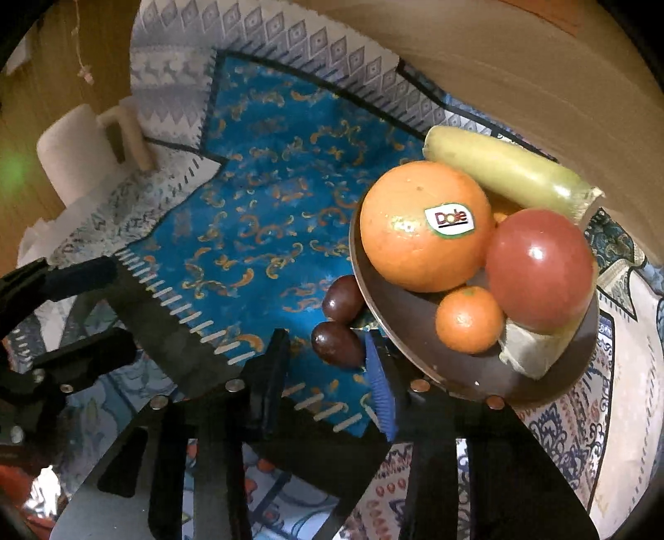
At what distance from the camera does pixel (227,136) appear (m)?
0.207 m from the camera.

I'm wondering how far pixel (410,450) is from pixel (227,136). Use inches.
About 10.8 in.

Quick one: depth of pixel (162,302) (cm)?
I'd say 13.5 cm.

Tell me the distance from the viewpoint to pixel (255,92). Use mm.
168 mm.

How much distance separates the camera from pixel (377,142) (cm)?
That's 20.3 cm.

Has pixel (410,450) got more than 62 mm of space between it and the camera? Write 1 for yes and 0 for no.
1

